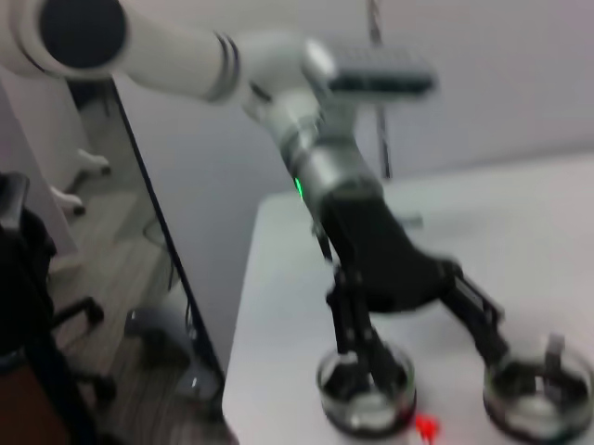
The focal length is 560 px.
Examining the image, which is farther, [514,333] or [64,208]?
[64,208]

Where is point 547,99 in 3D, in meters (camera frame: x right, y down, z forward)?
(0.318, -0.164, 0.736)

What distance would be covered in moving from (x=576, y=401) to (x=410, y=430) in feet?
0.384

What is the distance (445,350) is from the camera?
1.581 ft

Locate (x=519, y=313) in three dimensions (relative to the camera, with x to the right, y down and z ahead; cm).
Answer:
(19.2, 7.8, 50.1)

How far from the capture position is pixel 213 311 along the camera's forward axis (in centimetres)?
103.4

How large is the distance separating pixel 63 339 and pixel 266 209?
1282 millimetres

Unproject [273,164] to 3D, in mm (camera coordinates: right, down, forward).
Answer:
(-43, -92, 839)

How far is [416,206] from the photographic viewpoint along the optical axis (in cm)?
68.4

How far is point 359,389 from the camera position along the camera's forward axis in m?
0.421

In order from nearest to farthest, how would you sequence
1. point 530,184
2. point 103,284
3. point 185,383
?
point 530,184 < point 185,383 < point 103,284

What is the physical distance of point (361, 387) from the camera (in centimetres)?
42.2

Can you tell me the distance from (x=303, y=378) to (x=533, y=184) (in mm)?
377

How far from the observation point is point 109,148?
3.177m

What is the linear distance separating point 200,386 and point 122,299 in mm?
682

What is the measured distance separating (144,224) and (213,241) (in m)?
1.500

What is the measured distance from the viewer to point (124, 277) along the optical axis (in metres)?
2.033

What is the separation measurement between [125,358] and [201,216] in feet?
2.948

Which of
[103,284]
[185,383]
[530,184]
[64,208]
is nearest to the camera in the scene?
[530,184]

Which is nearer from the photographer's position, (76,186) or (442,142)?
(442,142)

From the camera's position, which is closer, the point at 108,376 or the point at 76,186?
the point at 108,376

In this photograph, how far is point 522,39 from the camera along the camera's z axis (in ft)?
2.282

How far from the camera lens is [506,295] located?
523 mm
